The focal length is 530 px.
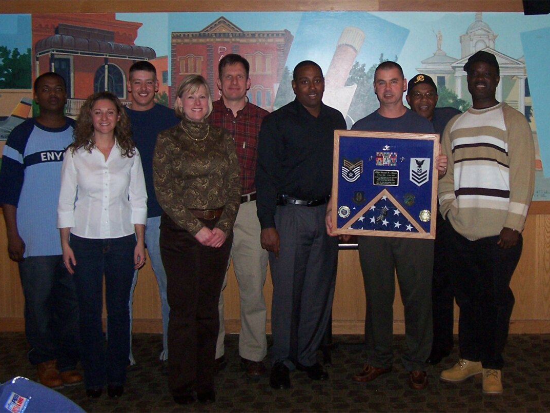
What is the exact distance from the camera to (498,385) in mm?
3287

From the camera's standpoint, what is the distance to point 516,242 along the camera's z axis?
317cm

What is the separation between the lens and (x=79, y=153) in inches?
121

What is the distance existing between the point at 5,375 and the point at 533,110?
4369 mm

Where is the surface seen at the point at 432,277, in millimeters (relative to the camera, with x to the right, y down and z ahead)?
(1111, 502, 3758)

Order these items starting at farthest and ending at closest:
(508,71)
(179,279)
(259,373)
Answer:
(508,71)
(259,373)
(179,279)

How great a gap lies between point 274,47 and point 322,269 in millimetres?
1874

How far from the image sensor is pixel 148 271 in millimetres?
4459

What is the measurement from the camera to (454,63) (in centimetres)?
422

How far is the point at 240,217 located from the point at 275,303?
1.97 feet

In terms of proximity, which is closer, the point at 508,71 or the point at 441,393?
the point at 441,393

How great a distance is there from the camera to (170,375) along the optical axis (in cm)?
311

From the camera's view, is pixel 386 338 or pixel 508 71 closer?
pixel 386 338

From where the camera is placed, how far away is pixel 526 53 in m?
4.21

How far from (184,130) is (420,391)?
2.16 meters

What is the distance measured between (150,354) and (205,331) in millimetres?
1099

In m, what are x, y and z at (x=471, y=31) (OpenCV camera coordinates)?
(1.55, -1.38, 4.21)

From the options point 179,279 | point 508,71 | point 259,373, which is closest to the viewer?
point 179,279

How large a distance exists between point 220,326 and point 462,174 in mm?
1867

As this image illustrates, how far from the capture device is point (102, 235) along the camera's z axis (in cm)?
308

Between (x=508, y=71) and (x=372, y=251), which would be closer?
(x=372, y=251)

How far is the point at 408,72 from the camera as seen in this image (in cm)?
425

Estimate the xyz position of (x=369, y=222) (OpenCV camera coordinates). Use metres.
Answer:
(0.59, 0.10, 3.31)
